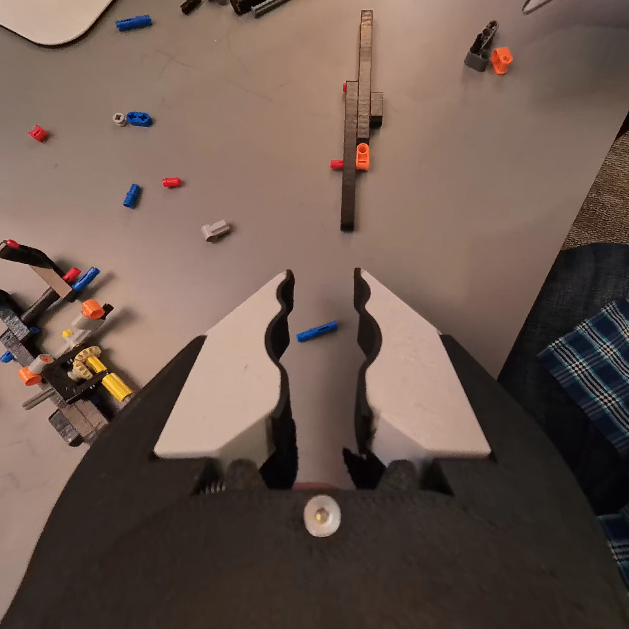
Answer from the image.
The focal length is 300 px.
Operator: distance camera the surface at (99,323)
[centimeters] A rough figure will do. Use a full sentence.
Robot: The range from the camera to the surface at (99,323) is 18 cm.
Operator: When you look at this photo, can you tell me which of the two, the surface at (31,494) or the surface at (177,127), is positioned farther away from the camera that took it? Use a full sentence.
Robot: Comparing the surface at (177,127) and the surface at (31,494), the more distant object is the surface at (177,127).
Operator: What depth would a depth sensor at the camera report for the surface at (551,112)? [centimeters] A rough figure will do. Use a full sentence.
Robot: From the viewpoint of this photo, the surface at (551,112) is 19 cm away.
Operator: Estimate how far the surface at (126,196) lies from the surface at (551,112) in the physical scene. [centimeters] A rough figure will do. Use a full sentence.
Robot: The distance of the surface at (551,112) from the surface at (126,196) is about 28 cm.
